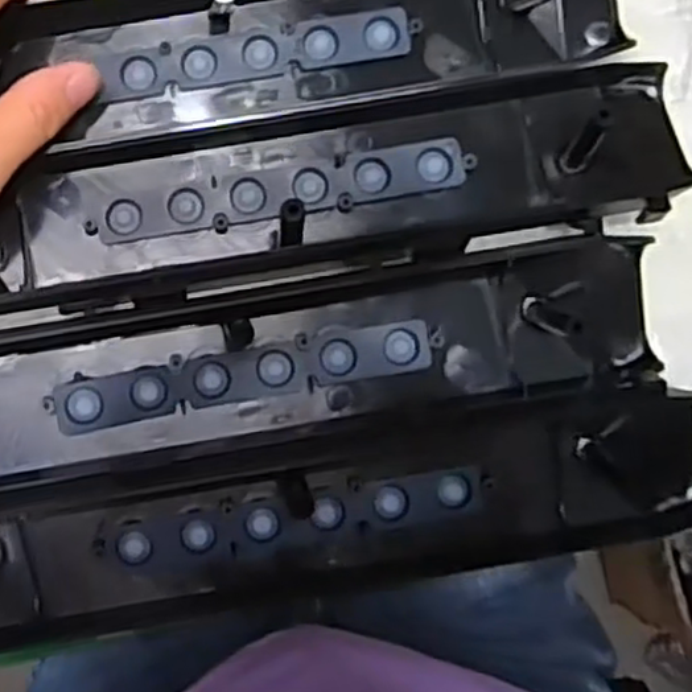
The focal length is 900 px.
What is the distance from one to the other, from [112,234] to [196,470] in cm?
8.6

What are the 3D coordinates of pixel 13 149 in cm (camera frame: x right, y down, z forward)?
(-10.3, -6.1, 26.5)

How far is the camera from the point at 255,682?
451mm

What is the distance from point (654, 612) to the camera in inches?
39.75

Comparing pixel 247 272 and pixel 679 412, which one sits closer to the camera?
pixel 247 272

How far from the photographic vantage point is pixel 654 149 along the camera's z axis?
33.0 cm

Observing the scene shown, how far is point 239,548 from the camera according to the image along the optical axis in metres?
0.309

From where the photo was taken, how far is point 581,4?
0.328m

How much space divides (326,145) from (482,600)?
11.32 inches

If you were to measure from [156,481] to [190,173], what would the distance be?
10.6 cm

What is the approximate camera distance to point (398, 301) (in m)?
0.319

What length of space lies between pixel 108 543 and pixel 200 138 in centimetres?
14.3

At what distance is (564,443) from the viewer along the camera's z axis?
1.068ft

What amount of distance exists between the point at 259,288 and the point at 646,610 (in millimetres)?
856

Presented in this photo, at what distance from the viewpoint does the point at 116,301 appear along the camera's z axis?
285 mm

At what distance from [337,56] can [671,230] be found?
0.133m

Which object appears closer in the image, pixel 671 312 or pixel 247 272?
pixel 247 272

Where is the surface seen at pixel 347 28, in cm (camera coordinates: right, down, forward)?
(0.0, -11.3, 31.8)

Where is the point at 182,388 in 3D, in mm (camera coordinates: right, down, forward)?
(-56, 14, 304)

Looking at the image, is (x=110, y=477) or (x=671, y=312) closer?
(x=110, y=477)

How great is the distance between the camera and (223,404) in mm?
308
